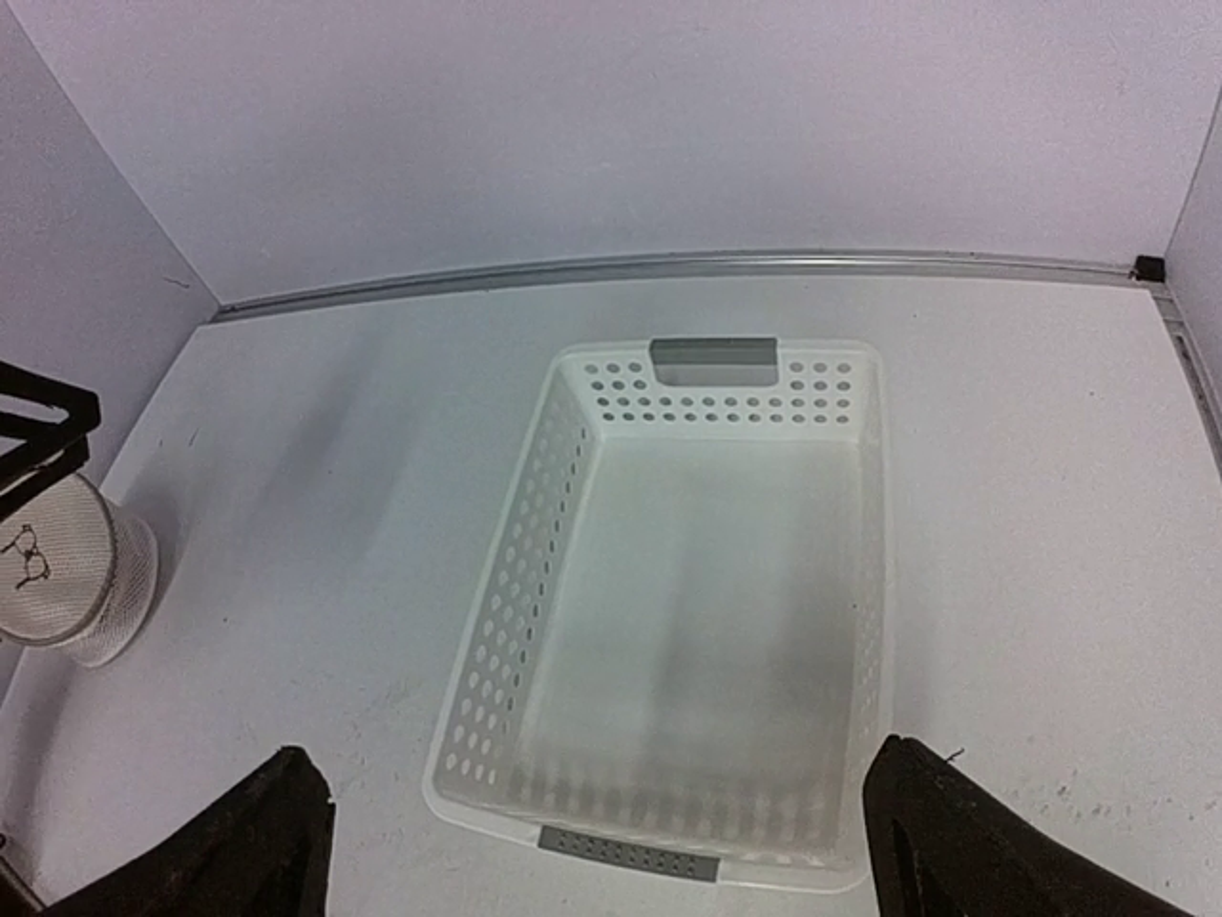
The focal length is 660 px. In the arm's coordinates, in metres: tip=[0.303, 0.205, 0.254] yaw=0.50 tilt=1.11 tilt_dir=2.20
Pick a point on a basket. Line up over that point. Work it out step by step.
Basket: at (669, 702)
Going straight down, the gripper lands at: (730, 848)
Offset right in the image ≈ -0.029 m
Offset up in the image ≈ 0.088 m
Image right, in the arm's axes = (cos(yaw), sin(yaw)) = (cos(0.50), sin(0.50)) = (0.878, 0.479)
Image up, in the arm's axes = (-sin(yaw), cos(yaw)) = (-0.479, 0.878)
Move = offset right · image right + offset up · image up = -0.029 · (0.878, 0.479) + 0.088 · (-0.479, 0.878) = (-0.068, 0.063) m
Target = tip + move = (0.303, 0.205) + (-0.068, 0.063) = (0.235, 0.268) m
Distance to move = √((-0.068)² + 0.063²) = 0.093 m
Already lined up (within 0.02 m)? 0.093 ≥ 0.02, so no
